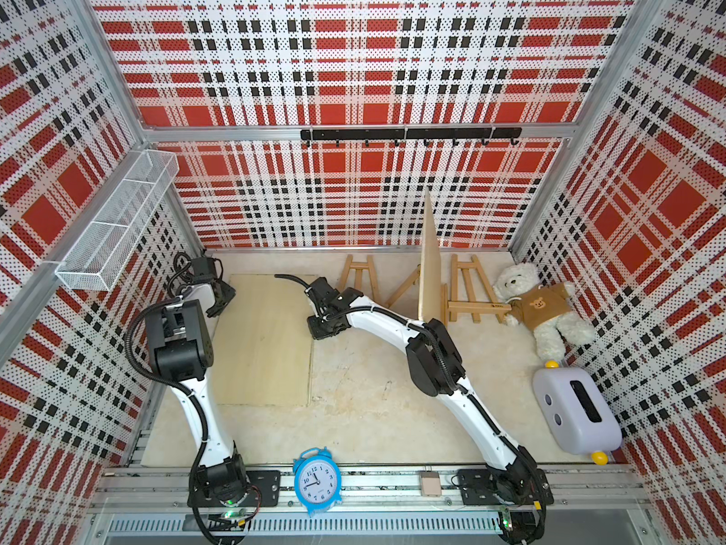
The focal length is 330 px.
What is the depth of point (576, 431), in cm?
73.7
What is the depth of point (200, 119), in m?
0.894
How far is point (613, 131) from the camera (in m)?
0.818
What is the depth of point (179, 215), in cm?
110.8
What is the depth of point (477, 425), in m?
0.640
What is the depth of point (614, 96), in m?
0.818
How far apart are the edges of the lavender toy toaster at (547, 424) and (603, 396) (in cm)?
14.3
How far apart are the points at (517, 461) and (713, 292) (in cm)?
46.9
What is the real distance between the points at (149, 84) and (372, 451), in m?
1.064
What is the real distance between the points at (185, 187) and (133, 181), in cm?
26.0
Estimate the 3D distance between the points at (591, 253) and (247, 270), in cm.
104.7
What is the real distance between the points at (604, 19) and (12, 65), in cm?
118.5
